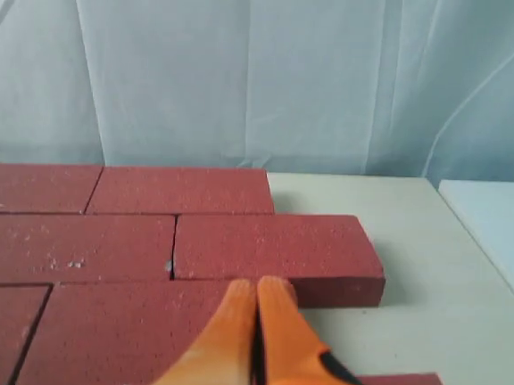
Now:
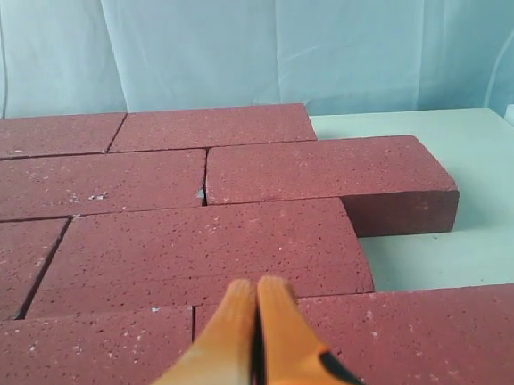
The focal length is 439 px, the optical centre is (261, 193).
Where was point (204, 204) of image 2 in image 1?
[171, 278]
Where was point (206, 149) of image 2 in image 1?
[175, 216]
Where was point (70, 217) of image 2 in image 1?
[51, 285]
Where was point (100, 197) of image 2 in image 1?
[78, 264]
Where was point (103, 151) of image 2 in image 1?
[81, 212]
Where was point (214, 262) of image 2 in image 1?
[177, 340]
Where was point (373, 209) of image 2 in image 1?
[315, 288]
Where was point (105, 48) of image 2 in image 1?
[86, 98]
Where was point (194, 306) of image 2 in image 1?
hidden
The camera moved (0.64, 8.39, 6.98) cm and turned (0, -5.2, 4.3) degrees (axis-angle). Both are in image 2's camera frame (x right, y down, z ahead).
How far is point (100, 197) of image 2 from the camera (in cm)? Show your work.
Match in image 1: (78, 264)
Lens distortion: small
Corrected for the turn = (78, 264) rotated by (0, 5.2, -4.3) degrees = (129, 273)
Disparity in y = 273 − 197 = 76 px
Pixels from centre = 273 − 193 = 80 px
Depth = (focal length × move down − pixels from centre × move ahead) ÷ disparity = (439 × 8.39 − 80 × 6.98) ÷ 76 = (3683.21 − 558.4) ÷ 76 = 3124.81 ÷ 76 = 41.1 cm
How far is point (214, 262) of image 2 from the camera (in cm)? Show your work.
Match in image 1: (177, 340)
Lens distortion: small
Corrected for the turn = (177, 340) rotated by (0, 5.2, -4.3) degrees = (229, 343)
Disparity in y = 343 − 262 = 81 px
Pixels from centre = 343 − 193 = 150 px
Depth = (focal length × move down − pixels from centre × move ahead) ÷ disparity = (439 × 8.39 − 150 × 6.98) ÷ 81 = (3683.21 − 1047) ÷ 81 = 2636.21 ÷ 81 = 32.5 cm
